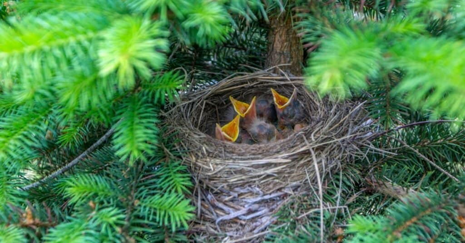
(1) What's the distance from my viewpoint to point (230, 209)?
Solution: 45.4 centimetres
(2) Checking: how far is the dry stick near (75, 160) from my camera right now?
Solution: 43.4 centimetres
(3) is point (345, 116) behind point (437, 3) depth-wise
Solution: yes
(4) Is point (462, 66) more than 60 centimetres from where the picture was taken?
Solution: no
